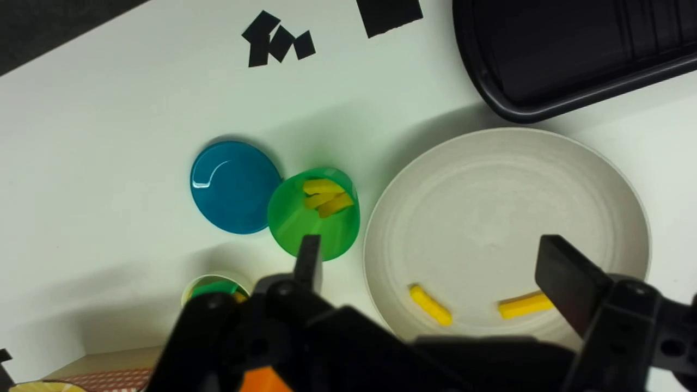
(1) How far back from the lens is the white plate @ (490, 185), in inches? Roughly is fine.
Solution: 15 in.
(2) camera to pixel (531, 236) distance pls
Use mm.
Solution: 384 mm.
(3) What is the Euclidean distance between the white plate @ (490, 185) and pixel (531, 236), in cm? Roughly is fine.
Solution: 7 cm.
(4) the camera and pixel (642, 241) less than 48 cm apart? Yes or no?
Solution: Yes.
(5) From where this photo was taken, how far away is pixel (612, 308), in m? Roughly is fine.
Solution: 0.10 m.
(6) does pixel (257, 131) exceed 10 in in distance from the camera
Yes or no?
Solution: Yes.
